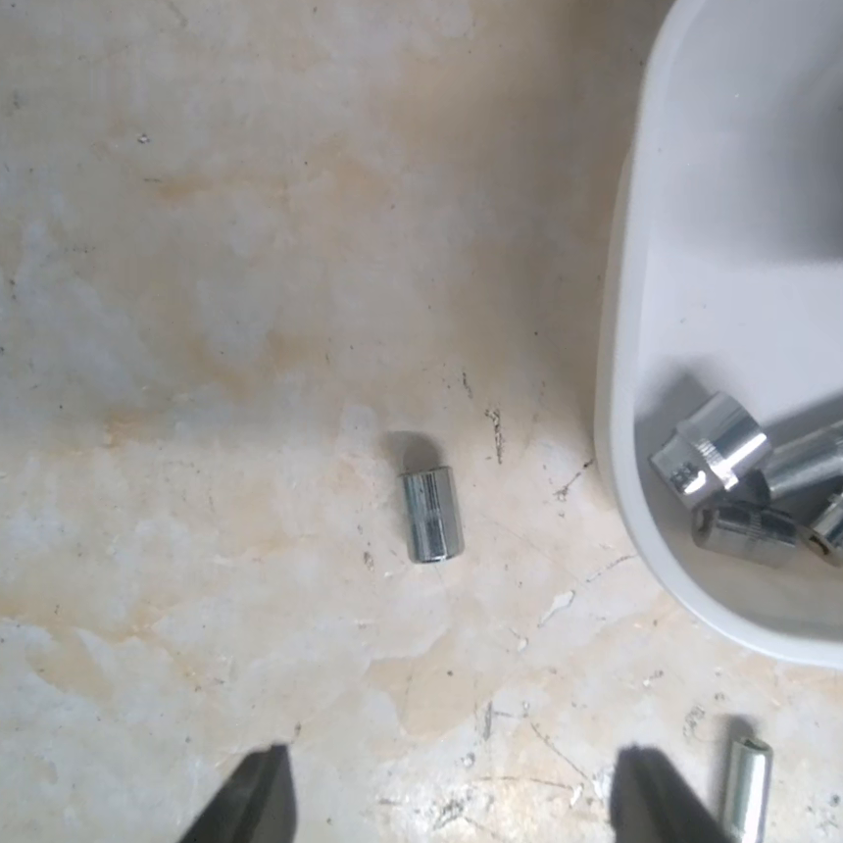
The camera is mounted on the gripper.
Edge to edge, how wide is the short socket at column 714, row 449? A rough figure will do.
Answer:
30 mm.
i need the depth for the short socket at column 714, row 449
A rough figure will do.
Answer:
190 mm.
